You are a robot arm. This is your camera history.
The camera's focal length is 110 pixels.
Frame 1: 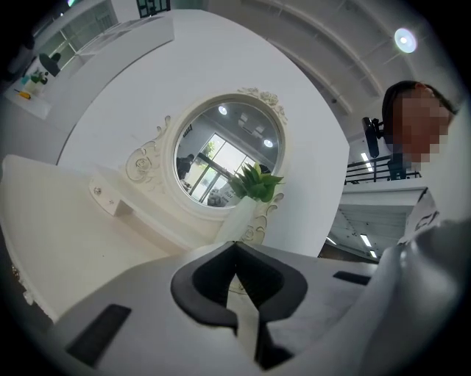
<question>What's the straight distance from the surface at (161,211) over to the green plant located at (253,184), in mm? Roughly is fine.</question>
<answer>362 millimetres</answer>
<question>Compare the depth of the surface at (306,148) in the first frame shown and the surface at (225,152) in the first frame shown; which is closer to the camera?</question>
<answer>the surface at (225,152) in the first frame shown</answer>
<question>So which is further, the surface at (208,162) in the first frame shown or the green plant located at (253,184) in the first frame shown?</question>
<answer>the surface at (208,162) in the first frame shown</answer>
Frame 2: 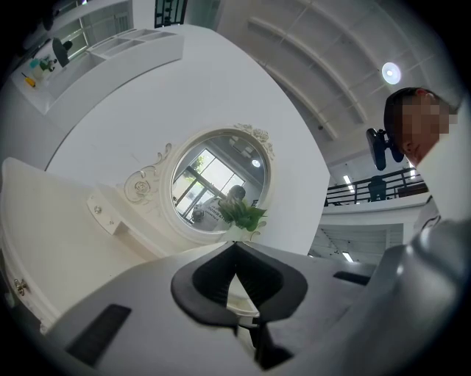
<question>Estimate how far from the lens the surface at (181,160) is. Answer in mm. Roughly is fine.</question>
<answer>484 millimetres</answer>
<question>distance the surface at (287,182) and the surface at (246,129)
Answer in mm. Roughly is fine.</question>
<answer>418 millimetres</answer>
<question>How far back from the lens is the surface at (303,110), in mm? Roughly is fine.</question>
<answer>3534 millimetres</answer>
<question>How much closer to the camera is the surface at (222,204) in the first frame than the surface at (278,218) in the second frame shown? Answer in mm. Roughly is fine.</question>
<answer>161 millimetres</answer>
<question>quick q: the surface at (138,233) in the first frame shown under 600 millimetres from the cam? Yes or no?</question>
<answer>yes</answer>
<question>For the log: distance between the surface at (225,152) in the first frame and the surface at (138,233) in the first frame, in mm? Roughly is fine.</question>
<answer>502 millimetres</answer>
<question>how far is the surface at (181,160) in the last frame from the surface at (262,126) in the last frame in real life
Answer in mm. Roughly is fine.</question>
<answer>554 millimetres</answer>
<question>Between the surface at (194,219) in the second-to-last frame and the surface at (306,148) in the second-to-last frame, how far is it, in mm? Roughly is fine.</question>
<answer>685 millimetres</answer>
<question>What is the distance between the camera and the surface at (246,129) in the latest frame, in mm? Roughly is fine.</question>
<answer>598 millimetres</answer>
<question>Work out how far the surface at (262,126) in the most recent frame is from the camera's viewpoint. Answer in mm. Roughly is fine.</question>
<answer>680 millimetres</answer>
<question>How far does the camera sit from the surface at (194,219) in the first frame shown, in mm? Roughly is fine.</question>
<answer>407 millimetres</answer>
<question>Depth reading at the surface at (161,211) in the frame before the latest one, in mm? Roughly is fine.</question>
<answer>382 millimetres</answer>
